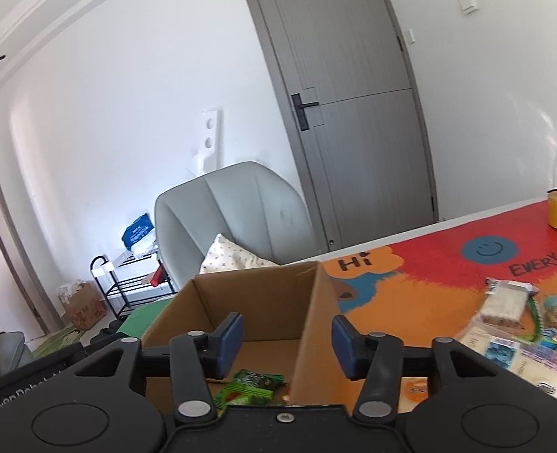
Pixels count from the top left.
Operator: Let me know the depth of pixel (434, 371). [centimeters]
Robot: ~7.1 cm.
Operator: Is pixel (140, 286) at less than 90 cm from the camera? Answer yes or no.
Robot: No.
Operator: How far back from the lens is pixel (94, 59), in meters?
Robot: ~1.656 m.
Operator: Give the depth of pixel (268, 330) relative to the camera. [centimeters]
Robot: ~33.9 cm.
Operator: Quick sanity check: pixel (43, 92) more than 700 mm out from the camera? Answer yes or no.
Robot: Yes.
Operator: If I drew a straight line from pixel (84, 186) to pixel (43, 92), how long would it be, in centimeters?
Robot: ~88.9 cm.
